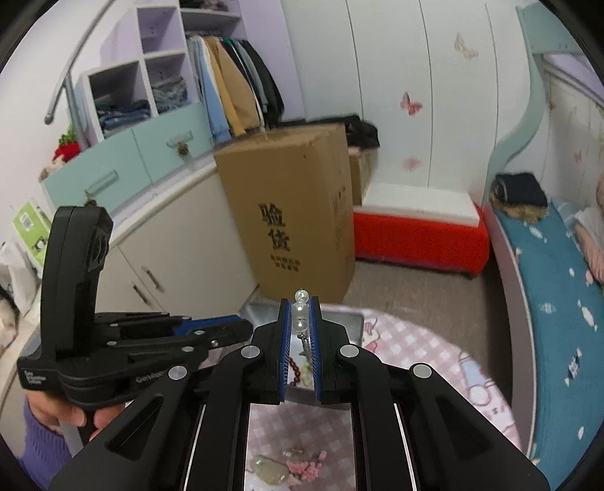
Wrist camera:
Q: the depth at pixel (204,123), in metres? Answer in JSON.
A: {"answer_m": 0.874}
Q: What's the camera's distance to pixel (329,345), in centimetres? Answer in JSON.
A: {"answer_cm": 8.2}
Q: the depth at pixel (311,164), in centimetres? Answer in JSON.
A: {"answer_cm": 69.1}
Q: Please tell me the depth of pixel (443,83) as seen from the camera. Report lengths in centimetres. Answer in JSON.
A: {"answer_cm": 80.5}
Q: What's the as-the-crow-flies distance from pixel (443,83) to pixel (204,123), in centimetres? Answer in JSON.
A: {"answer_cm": 123.1}
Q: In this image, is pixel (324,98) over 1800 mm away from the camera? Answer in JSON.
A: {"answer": false}
